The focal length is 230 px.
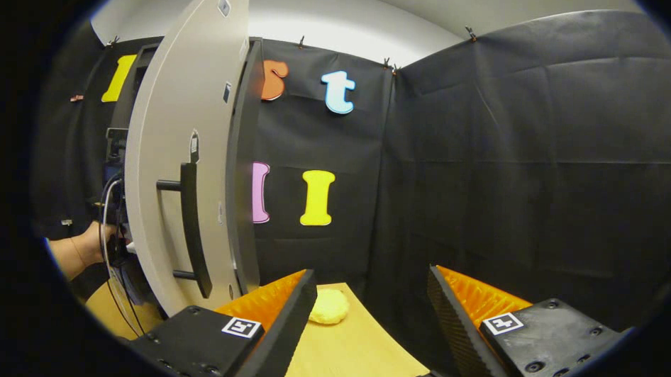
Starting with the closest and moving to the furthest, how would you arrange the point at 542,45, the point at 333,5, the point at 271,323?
the point at 271,323
the point at 542,45
the point at 333,5

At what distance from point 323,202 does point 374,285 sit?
1.944 feet

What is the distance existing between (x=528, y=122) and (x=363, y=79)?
2.796ft

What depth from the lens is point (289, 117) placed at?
936 mm

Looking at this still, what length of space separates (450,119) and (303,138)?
0.616m

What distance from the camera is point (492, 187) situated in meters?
0.530

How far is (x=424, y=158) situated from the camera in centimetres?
82.6

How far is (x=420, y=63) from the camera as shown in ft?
2.762

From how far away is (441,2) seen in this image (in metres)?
0.995

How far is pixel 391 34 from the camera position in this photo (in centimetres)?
113.4

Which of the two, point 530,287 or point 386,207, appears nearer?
point 530,287

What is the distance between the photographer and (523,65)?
1.242 ft

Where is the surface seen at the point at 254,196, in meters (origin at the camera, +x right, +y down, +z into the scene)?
(-0.348, 0.045, 0.941)

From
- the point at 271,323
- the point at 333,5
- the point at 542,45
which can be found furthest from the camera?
the point at 333,5

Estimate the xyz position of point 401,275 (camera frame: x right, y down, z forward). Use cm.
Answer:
(27.8, 45.0, 92.7)

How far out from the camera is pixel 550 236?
353 millimetres

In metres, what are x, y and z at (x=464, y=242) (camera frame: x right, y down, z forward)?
(0.396, 0.201, 0.614)

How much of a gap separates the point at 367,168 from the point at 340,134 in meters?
0.230

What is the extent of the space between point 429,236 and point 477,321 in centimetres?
77.9

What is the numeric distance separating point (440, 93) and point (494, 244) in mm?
647

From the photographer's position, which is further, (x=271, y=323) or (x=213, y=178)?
(x=213, y=178)

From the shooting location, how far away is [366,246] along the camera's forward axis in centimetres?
117.3

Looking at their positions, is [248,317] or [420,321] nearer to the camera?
[248,317]
